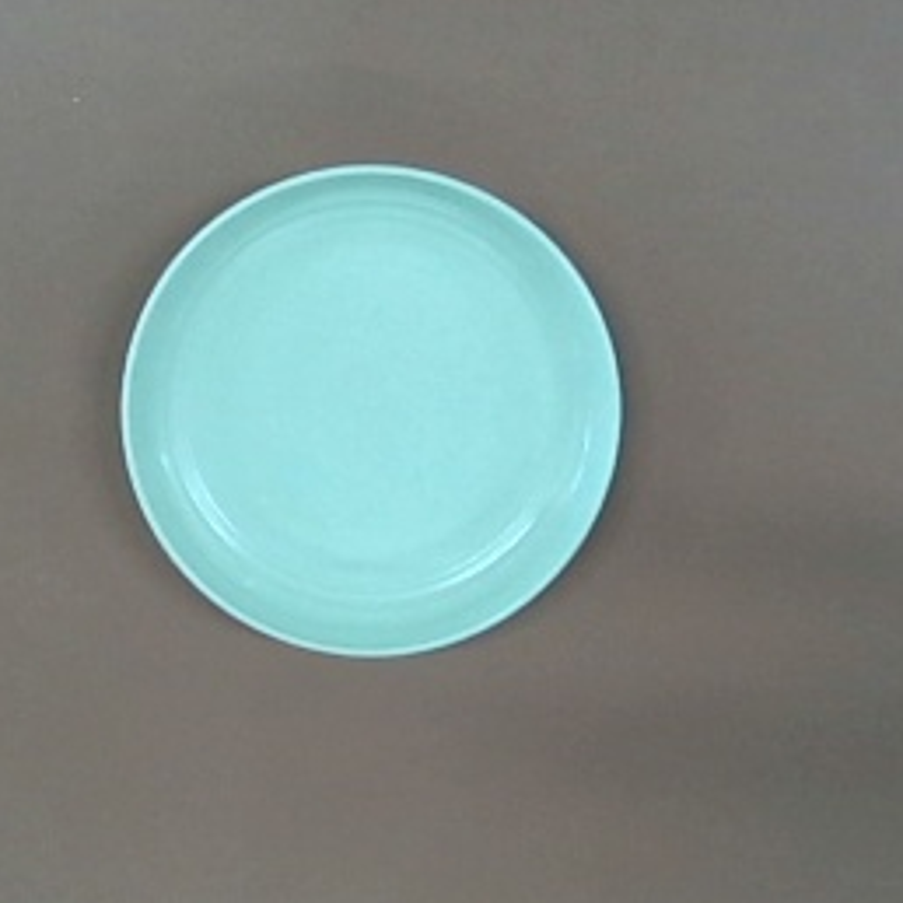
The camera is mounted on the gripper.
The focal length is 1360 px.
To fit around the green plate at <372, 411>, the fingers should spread 20.1 centimeters.
